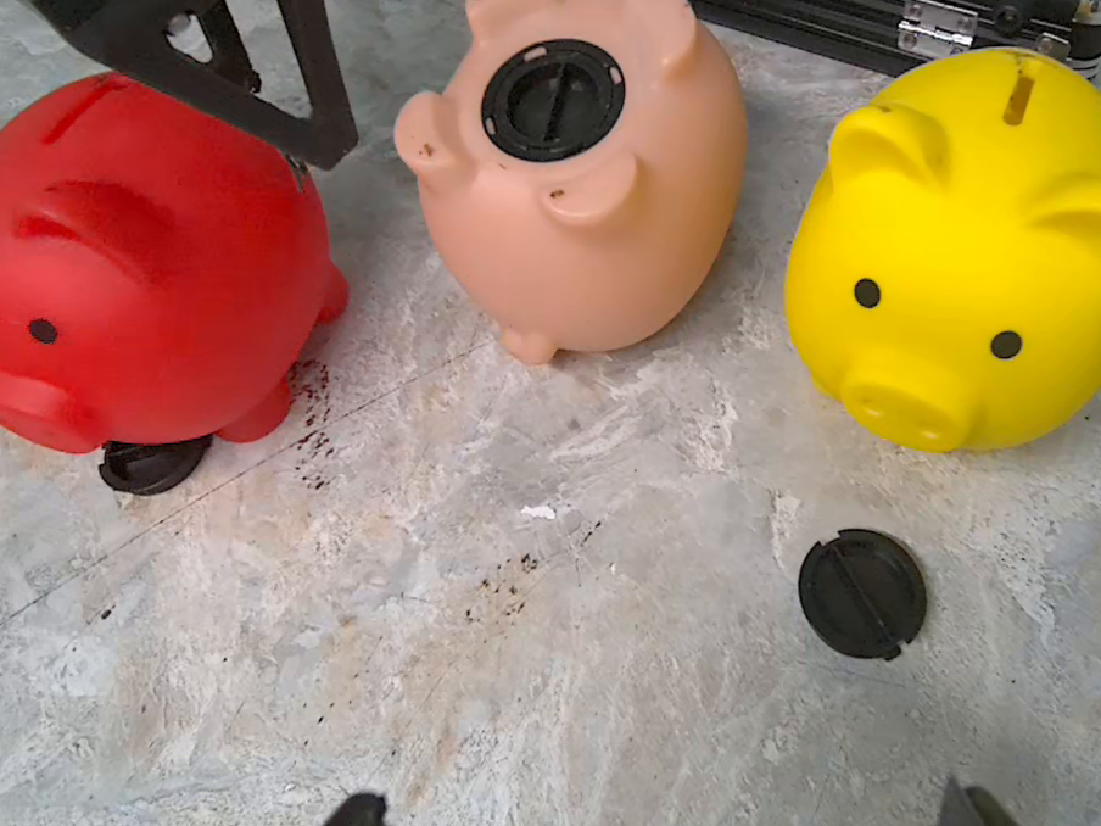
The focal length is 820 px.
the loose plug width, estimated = 3.8 cm
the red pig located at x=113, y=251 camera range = 23.1 cm
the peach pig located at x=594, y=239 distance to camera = 23.8 cm
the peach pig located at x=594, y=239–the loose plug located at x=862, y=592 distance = 12.9 cm
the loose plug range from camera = 25.2 cm
